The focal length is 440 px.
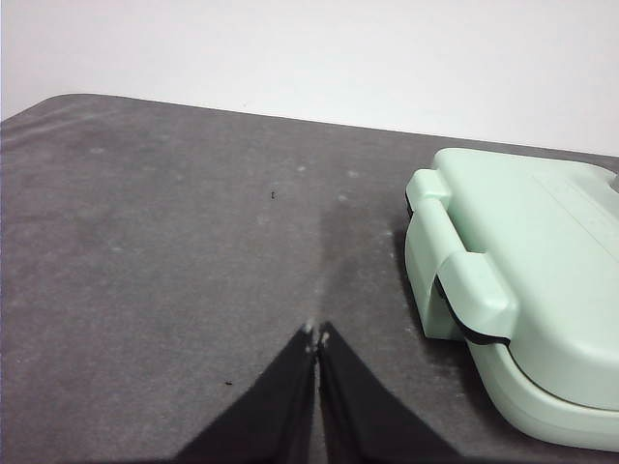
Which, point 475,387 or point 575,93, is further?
point 575,93

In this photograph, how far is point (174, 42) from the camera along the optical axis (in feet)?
2.095

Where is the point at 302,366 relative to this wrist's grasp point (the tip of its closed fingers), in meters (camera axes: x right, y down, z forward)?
(-0.004, -0.001, -0.029)

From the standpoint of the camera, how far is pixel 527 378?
21.2 centimetres

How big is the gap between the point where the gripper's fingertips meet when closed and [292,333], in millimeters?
180

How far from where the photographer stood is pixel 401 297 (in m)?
0.344

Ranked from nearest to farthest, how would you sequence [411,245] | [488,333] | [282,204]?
[488,333] < [411,245] < [282,204]

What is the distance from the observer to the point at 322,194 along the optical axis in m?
0.481

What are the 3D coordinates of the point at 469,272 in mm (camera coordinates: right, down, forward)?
(84, 22, 243)

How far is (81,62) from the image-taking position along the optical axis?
25.58 inches

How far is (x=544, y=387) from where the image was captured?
0.673 feet

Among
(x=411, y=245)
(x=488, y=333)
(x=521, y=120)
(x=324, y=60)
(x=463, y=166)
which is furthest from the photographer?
(x=521, y=120)

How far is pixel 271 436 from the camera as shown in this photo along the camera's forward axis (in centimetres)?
7.1

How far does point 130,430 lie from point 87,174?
314 mm

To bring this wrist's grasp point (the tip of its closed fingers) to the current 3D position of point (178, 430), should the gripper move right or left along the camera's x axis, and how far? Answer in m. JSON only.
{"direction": "left", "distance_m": 0.073}

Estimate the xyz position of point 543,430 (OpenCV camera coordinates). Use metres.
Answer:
(0.113, 0.099, 0.220)

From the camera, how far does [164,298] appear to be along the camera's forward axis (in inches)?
12.26

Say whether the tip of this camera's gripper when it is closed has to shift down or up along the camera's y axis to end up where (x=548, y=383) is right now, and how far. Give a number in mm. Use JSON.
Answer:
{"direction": "down", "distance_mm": 40}

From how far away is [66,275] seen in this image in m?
0.320

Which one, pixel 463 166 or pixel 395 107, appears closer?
pixel 463 166

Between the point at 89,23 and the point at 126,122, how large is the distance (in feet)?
0.523

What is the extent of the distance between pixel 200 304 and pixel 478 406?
0.192 m

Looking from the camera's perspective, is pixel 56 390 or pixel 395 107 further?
pixel 395 107

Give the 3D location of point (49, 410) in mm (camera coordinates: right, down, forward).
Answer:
(-140, 93, 230)

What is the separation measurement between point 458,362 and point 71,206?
1.156ft

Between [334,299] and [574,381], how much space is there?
6.71 inches

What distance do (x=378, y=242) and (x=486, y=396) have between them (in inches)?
6.82
